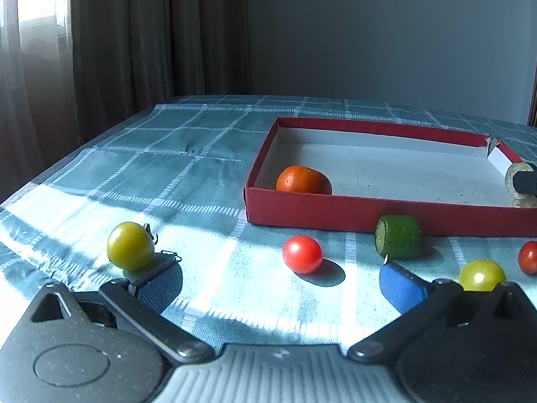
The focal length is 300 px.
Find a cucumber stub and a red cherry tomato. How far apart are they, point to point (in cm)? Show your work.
Cucumber stub: pixel (397, 239), depth ≈ 19.9 cm
Red cherry tomato: pixel (301, 251), depth ≈ 19.3 cm
Gap across the image ≈ 6.9 cm
Depth gap = 19.9 − 19.3 = 0.6 cm
Straight-line distance = √(gap across the image² + depth gap²) = √(6.9² + 0.6²) = 6.9 cm
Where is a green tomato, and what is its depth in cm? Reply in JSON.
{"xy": [480, 275], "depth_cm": 15.5}
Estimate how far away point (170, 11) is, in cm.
83.3
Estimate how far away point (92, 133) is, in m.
0.743
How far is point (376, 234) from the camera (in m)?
0.221
